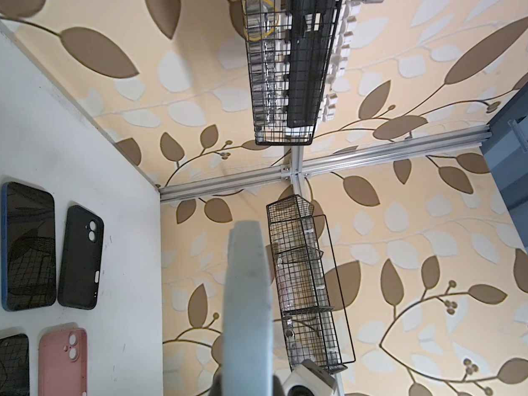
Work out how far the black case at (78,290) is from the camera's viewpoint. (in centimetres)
43.1
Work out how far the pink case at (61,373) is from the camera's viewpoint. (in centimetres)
38.1
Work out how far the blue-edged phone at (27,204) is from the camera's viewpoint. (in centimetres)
36.4
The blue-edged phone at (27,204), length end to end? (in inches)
5.8
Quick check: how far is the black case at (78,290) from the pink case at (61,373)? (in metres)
0.107
